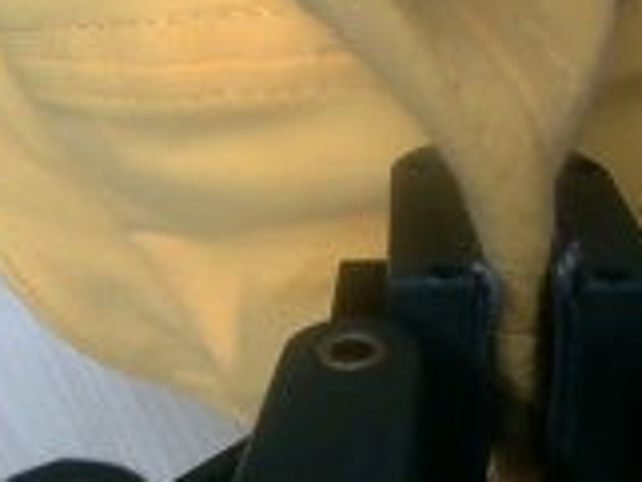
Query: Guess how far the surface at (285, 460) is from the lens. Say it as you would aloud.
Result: six centimetres
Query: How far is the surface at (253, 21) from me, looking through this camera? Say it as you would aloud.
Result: eleven centimetres
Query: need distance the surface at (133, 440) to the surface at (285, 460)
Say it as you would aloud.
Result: thirty-one centimetres
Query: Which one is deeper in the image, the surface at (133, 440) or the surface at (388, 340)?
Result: the surface at (133, 440)
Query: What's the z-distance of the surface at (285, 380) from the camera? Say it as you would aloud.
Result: seven centimetres
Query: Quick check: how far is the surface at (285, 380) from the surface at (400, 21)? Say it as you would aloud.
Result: four centimetres
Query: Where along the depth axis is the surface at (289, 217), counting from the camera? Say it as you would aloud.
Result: twelve centimetres
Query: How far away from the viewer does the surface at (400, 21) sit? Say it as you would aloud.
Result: eight centimetres
